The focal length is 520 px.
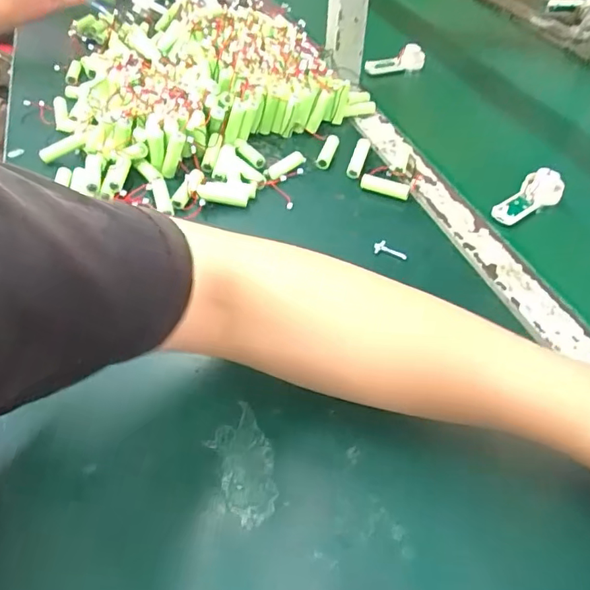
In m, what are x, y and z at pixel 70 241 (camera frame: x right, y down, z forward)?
(-0.096, -0.023, 0.223)

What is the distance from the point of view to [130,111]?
1.756 ft

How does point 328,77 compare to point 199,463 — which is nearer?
point 199,463

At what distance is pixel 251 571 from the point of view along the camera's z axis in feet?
0.94

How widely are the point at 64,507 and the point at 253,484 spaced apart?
11.6 centimetres

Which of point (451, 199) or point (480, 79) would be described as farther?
point (480, 79)

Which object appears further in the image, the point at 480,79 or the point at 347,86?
the point at 480,79

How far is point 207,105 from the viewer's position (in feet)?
1.80

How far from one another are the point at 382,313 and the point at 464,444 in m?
0.11

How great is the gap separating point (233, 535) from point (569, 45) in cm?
99.7

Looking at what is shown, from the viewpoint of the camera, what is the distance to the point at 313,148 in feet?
1.91

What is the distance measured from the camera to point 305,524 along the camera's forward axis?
30.5 cm

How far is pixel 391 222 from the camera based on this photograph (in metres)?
0.53

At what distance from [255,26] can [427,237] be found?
0.42 meters

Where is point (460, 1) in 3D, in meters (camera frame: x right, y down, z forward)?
(0.335, -0.591, 1.060)

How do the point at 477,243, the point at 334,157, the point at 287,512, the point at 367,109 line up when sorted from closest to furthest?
the point at 287,512
the point at 477,243
the point at 334,157
the point at 367,109

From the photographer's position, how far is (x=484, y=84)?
0.76 meters

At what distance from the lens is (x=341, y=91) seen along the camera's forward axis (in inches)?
23.71

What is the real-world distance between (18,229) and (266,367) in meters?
0.17

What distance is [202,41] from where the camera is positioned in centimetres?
68.9

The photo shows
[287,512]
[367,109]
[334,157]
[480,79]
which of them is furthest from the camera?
[480,79]

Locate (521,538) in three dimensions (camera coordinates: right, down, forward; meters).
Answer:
(0.129, 0.138, 0.296)

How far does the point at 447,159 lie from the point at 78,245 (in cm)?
69.1
